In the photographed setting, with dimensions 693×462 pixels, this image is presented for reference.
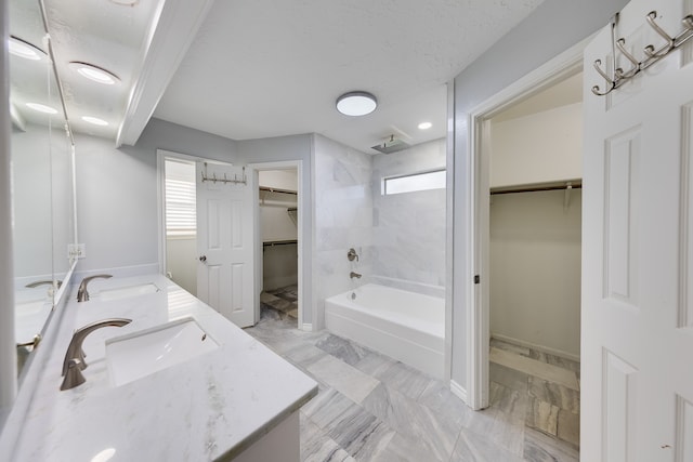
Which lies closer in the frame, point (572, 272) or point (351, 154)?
point (572, 272)

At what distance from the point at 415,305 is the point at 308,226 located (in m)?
1.67

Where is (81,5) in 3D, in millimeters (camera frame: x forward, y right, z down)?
(967, -1118, -951)

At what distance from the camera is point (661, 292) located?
2.16 ft

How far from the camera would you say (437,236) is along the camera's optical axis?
2854 millimetres

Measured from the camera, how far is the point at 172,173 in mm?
3221

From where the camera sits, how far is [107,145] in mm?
2094

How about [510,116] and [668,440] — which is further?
[510,116]

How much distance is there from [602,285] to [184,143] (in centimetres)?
340

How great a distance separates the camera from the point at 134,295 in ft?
5.06

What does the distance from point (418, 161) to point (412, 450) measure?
9.33 feet

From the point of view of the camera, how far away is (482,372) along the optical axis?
1571mm

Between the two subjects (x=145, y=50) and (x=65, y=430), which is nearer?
(x=65, y=430)

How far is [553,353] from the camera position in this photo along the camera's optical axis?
2199mm

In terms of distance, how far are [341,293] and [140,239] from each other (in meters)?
2.25

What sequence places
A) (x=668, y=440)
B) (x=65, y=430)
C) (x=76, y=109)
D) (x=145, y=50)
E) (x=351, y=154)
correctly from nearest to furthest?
(x=65, y=430), (x=668, y=440), (x=145, y=50), (x=76, y=109), (x=351, y=154)

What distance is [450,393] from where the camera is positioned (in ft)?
5.65

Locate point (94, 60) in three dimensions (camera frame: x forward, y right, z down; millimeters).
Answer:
(1214, -1334, -907)

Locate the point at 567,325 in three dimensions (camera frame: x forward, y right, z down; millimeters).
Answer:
(2148, 2077, 884)

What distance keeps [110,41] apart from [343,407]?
8.17ft

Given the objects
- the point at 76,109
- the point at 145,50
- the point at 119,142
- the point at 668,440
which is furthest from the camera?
the point at 119,142

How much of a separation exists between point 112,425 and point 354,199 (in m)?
2.92

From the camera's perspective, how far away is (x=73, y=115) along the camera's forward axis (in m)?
1.66
